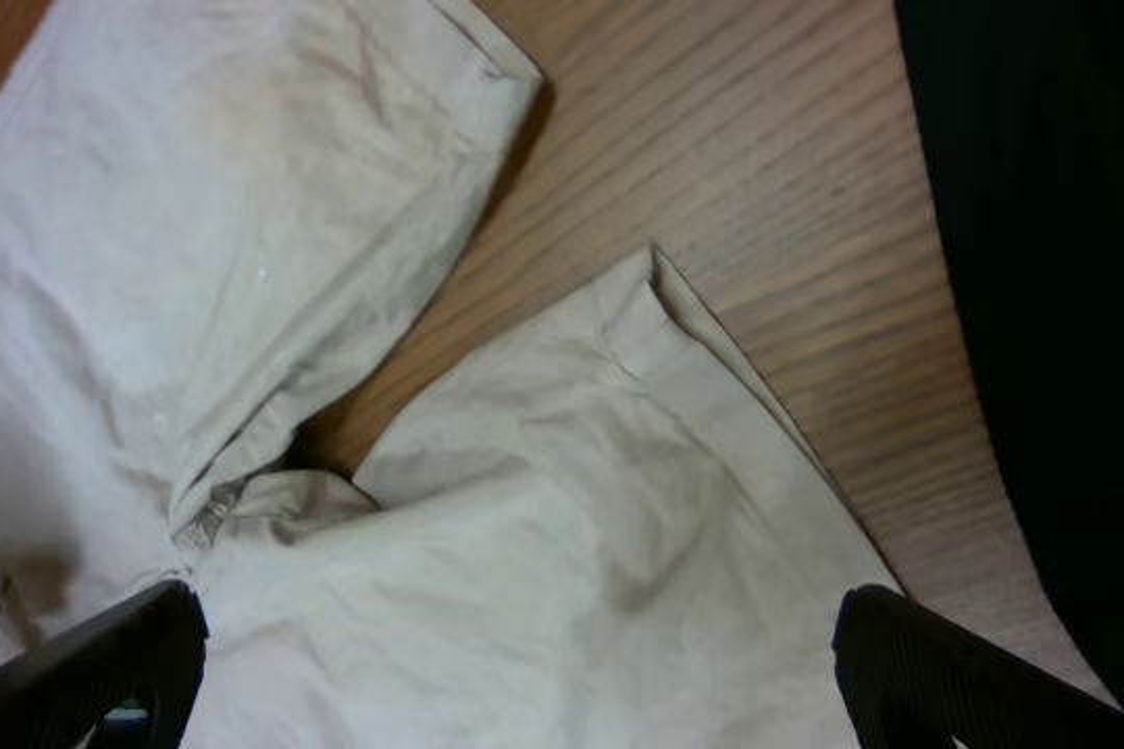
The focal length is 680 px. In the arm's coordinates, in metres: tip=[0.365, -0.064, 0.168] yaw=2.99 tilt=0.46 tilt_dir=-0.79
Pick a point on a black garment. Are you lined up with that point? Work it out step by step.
Black garment: pixel (1050, 80)
Going straight down, the gripper lands at: (692, 393)
Offset right in the picture ≈ 0.101 m
Offset up in the picture ≈ 0.103 m
Picture right, in the arm's axes = (cos(yaw), sin(yaw)) = (cos(2.99), sin(2.99)) = (-0.989, 0.151)
Picture up, in the arm's axes = (-sin(yaw), cos(yaw)) = (-0.151, -0.989)
Move = offset right × picture right + offset up × picture up = 0.101 × (-0.989, 0.151) + 0.103 × (-0.151, -0.989) = (-0.115, -0.087) m
New position = tip + move = (0.365, -0.064) + (-0.115, -0.087) = (0.250, -0.151) m
Length of the move = √((-0.115)² + (-0.087)²) = 0.144 m
Lined up (within 0.02 m)? 0.144 ≥ 0.02, so no
